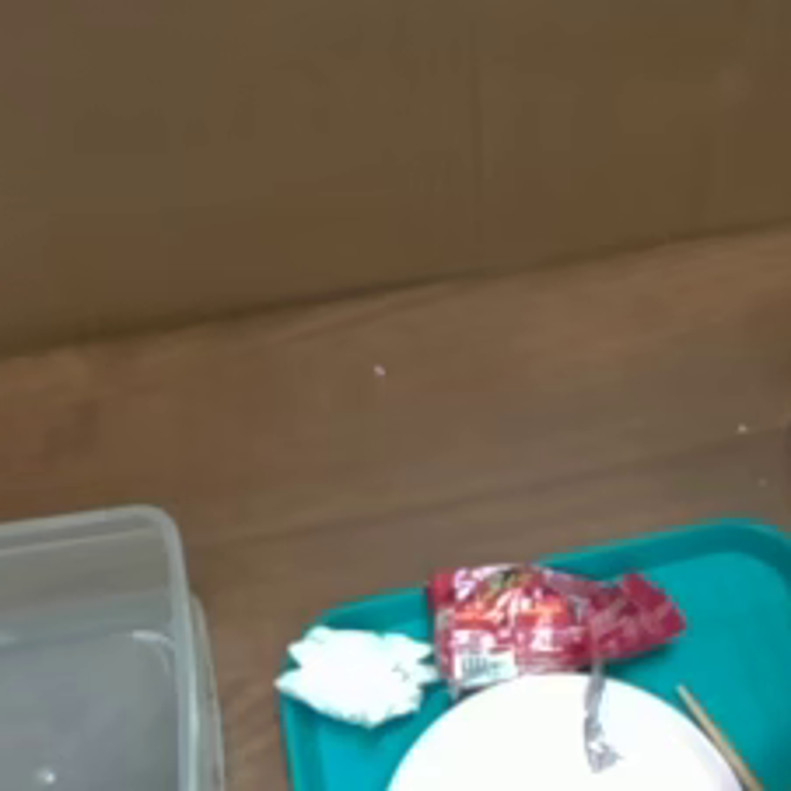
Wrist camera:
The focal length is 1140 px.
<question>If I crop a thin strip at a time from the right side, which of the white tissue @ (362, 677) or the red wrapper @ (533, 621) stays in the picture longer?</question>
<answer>the white tissue</answer>
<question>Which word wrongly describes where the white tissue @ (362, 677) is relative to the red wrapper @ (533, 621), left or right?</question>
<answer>right</answer>
